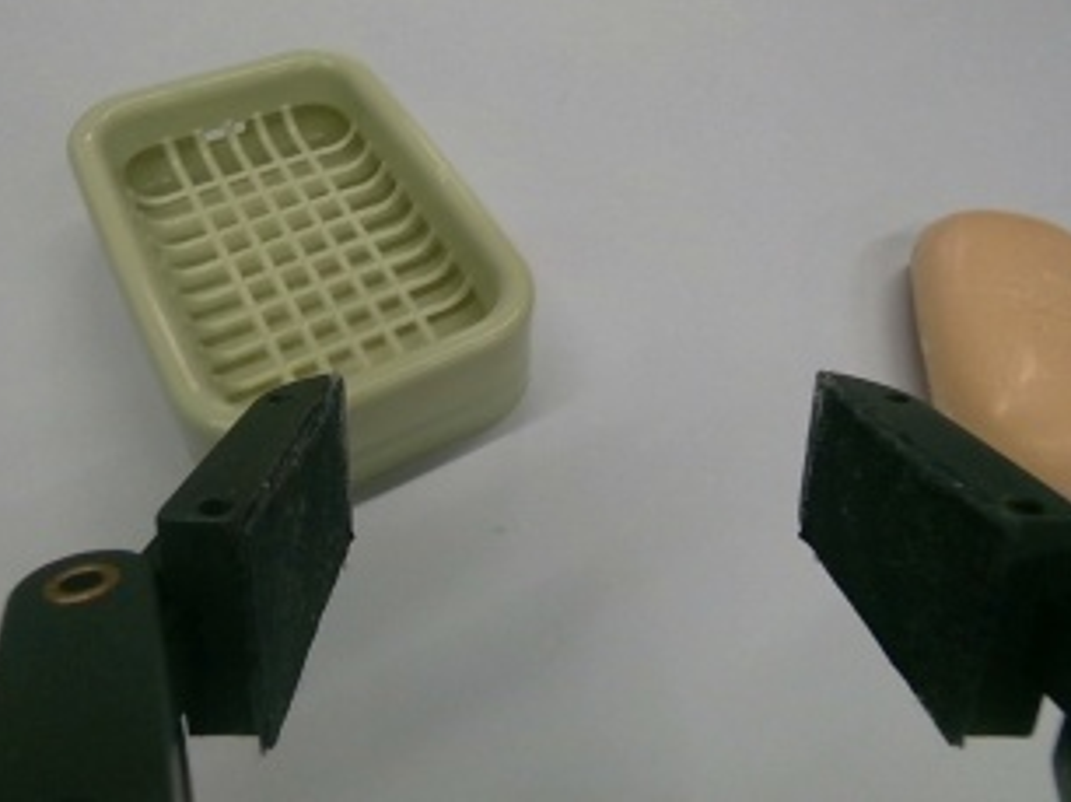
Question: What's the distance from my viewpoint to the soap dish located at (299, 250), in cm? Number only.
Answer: 19.9

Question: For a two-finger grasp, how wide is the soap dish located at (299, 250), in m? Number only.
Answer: 0.083

